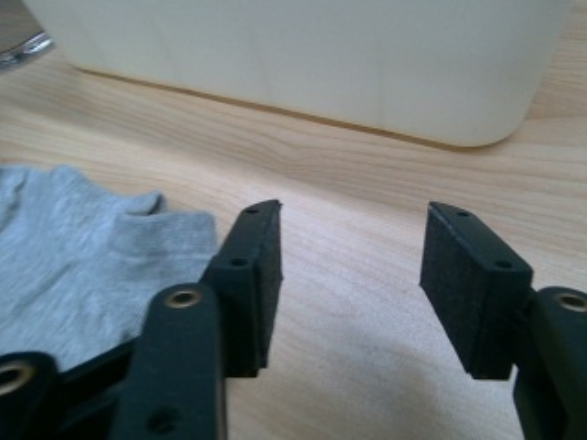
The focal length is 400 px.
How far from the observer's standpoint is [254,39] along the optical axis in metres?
0.172

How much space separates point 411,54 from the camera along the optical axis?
0.142 metres

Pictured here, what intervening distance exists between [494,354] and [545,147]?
0.128 m

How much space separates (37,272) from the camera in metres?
0.165

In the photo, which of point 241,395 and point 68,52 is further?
point 68,52

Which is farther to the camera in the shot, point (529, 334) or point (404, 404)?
point (404, 404)

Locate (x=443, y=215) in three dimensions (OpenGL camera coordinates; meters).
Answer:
(0.034, 0.001, -0.088)

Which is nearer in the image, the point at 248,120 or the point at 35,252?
the point at 35,252

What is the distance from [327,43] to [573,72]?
0.438ft

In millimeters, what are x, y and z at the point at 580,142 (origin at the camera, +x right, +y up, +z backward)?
(123, 34, -162)

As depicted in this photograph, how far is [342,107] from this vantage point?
0.179 m

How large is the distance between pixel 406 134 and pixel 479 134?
0.104 ft

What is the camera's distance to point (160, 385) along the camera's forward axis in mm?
52

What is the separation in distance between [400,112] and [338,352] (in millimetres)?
101

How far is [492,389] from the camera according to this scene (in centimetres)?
11.0

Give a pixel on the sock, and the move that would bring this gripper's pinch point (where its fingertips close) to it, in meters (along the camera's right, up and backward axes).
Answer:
(43, 255), offset (-0.119, -0.008, -0.059)

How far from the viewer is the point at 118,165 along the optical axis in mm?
200

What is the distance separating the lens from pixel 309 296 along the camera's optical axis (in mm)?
139
